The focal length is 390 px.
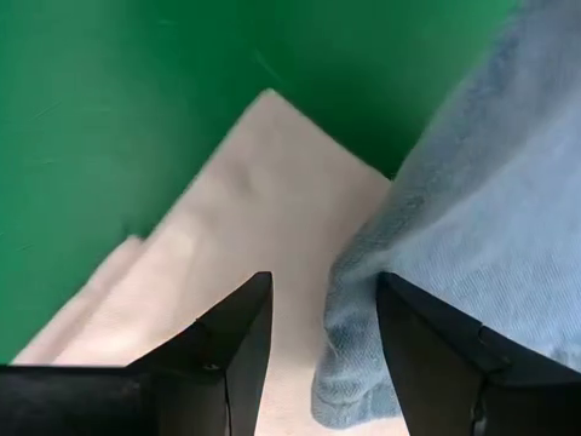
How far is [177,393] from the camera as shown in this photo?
0.04m

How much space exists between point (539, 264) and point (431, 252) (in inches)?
2.01

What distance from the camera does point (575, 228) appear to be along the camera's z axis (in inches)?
5.83

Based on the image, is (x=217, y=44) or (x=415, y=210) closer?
(x=415, y=210)

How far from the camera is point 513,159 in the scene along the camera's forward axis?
0.13 metres

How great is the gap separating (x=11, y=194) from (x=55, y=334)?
5.2 centimetres

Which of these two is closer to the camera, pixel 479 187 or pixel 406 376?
pixel 406 376

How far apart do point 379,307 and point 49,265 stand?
0.378ft

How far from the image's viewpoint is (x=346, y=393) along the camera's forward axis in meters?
0.12

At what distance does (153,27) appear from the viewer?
14.8 cm

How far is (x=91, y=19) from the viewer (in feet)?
0.47

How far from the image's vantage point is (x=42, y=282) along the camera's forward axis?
13.6 centimetres

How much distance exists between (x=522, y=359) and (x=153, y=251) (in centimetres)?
11.5

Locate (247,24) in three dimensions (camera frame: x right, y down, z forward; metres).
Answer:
(-0.018, -0.078, 0.159)

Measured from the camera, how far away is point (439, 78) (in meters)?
0.19

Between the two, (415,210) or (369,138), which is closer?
(415,210)

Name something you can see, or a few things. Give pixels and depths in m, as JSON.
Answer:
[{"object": "pale cream cloth", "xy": [239, 230], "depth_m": 0.141}]

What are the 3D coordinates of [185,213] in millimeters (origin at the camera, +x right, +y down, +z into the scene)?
(-38, -2, 142)
